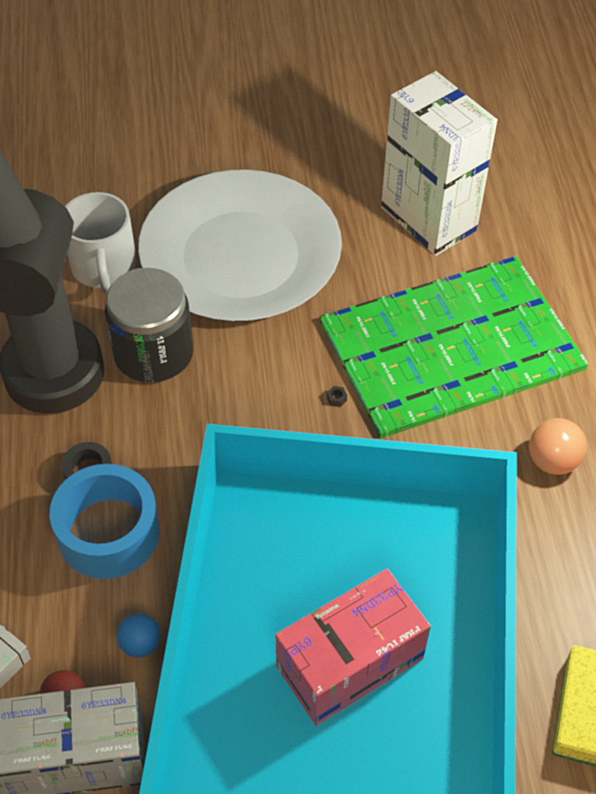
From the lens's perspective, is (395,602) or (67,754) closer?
(67,754)

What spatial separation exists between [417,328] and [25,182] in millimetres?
517

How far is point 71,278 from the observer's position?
54.25 inches

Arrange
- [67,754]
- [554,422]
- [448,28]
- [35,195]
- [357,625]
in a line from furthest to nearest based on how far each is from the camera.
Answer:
[448,28], [554,422], [35,195], [357,625], [67,754]

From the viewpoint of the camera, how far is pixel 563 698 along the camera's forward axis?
1.067m

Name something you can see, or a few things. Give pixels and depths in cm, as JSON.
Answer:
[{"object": "box", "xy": [351, 646], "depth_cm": 103.9}]

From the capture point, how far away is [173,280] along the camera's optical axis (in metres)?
1.249

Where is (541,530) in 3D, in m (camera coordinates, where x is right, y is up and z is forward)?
(0.241, -0.132, 1.192)

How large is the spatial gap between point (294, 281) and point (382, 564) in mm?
366

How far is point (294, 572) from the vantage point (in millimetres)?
1161

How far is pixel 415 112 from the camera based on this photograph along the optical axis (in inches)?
50.66

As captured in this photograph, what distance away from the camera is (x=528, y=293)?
1354 millimetres

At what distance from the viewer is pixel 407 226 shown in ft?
4.646

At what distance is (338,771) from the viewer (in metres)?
1.050

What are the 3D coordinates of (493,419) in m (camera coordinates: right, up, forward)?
(0.205, -0.024, 1.268)

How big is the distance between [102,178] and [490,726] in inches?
31.50

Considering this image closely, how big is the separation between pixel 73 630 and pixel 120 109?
2.355 ft

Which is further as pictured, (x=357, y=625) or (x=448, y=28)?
(x=448, y=28)
